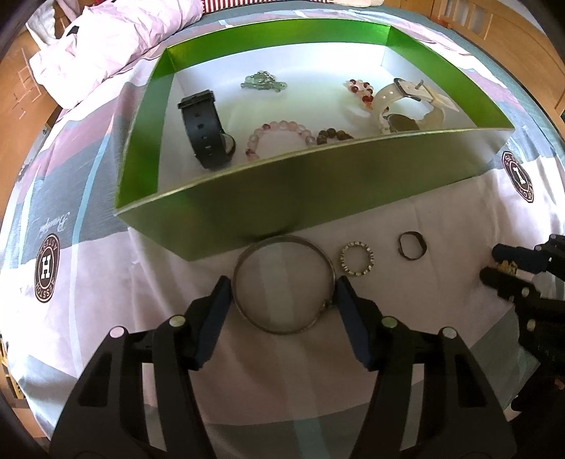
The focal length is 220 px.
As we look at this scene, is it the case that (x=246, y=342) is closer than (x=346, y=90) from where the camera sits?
Yes

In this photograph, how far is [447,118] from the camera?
0.161 m

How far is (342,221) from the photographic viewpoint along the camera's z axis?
0.136 meters

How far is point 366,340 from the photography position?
70 millimetres

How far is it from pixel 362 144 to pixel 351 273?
0.252ft

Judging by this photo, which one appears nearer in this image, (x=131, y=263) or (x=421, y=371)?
(x=421, y=371)

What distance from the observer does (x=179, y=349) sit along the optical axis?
6.3 centimetres

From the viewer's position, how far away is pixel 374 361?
6.1cm

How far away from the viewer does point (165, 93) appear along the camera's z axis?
0.142 m

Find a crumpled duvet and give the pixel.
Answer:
[117,46]

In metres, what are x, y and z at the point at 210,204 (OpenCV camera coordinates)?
(-0.028, -0.008, 0.081)

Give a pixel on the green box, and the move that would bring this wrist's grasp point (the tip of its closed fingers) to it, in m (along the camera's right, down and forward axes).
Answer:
(282,197), offset (0.000, -0.046, -0.039)

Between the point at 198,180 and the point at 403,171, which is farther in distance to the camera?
the point at 403,171

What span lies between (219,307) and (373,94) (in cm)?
24.5

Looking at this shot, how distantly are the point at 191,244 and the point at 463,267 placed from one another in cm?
18.4

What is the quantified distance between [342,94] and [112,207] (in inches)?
9.79

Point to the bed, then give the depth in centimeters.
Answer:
[268,381], 9.9 centimeters

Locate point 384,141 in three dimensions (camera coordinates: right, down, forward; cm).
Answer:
(3.9, -3.2, 7.3)

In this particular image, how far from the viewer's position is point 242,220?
0.101 metres

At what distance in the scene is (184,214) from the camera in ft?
0.264
